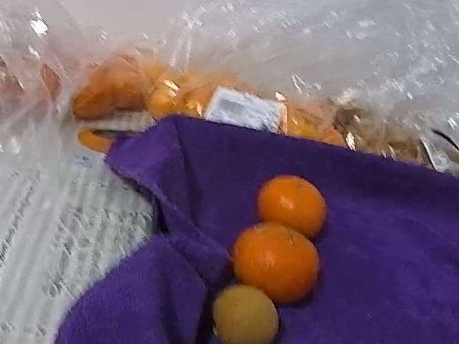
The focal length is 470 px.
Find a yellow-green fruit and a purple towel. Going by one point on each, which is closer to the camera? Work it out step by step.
Yellow-green fruit: at (246, 317), depth: about 18.8 cm
Purple towel: at (398, 321), depth: about 23.9 cm
Compare the depths: 18.8 < 23.9
Closer to the camera: yellow-green fruit
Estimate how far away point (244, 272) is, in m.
0.213
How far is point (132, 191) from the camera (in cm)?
28.4
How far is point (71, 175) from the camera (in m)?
0.282
